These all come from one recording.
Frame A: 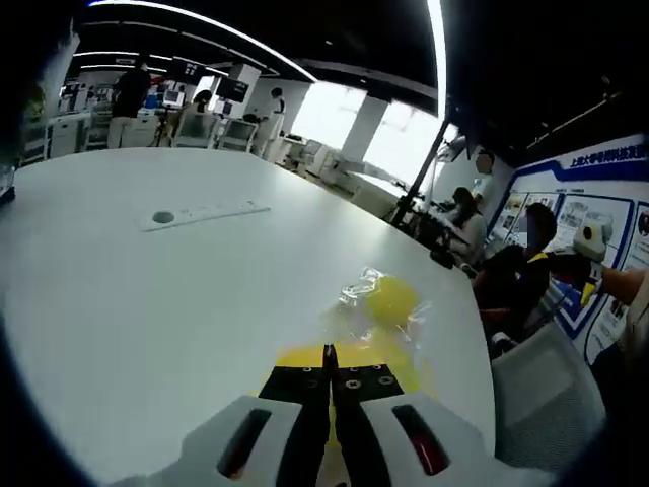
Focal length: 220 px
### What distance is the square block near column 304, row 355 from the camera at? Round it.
10 cm.

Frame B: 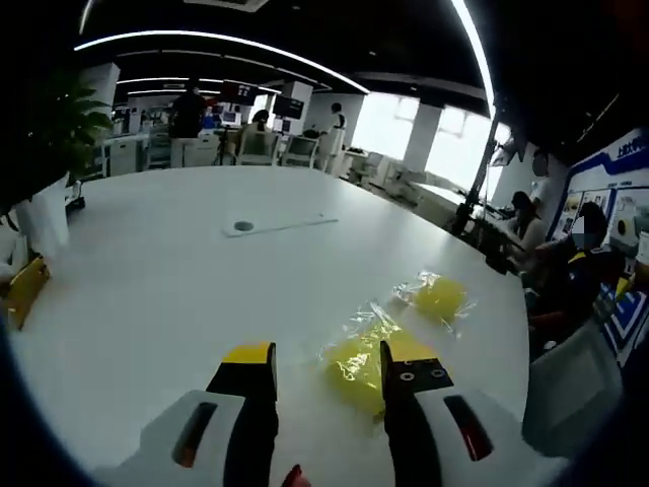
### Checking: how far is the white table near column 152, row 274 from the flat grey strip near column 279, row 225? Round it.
28 cm.

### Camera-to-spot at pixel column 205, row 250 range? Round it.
31 cm.

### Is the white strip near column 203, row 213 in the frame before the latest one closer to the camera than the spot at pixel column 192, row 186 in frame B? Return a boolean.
True

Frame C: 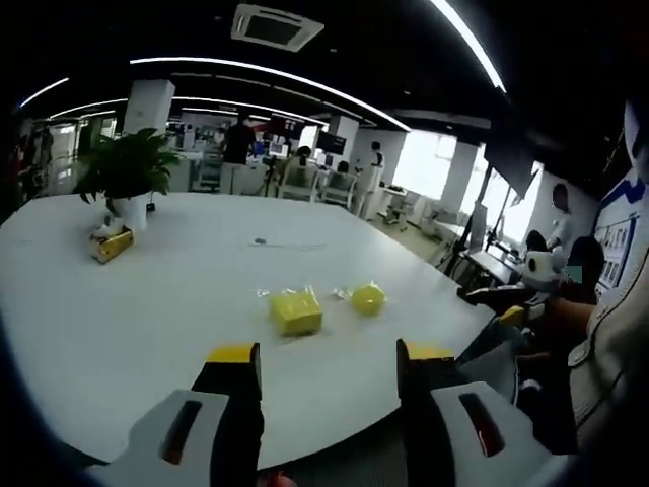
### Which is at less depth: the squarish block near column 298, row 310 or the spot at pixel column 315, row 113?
The squarish block near column 298, row 310.

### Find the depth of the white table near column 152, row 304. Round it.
30 cm.

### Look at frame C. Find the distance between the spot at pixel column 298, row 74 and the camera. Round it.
330 cm.

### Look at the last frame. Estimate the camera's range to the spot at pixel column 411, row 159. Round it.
533 cm.

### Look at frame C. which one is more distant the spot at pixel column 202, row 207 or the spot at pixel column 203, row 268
The spot at pixel column 202, row 207.

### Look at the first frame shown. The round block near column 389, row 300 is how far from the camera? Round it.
29 cm.

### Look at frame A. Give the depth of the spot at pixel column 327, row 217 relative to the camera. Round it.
59 cm.

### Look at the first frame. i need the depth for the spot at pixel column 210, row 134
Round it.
199 cm.

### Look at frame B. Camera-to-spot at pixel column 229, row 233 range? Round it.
37 cm.

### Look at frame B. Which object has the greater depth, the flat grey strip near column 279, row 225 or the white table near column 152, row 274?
The flat grey strip.

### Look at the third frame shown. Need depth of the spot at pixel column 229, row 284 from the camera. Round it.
44 cm.

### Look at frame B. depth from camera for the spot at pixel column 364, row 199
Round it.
84 cm.

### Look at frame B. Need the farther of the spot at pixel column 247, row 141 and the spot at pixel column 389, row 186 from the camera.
The spot at pixel column 389, row 186.

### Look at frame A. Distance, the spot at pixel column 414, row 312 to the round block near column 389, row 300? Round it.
9 cm.

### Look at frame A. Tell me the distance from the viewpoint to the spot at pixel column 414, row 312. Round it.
34 cm.

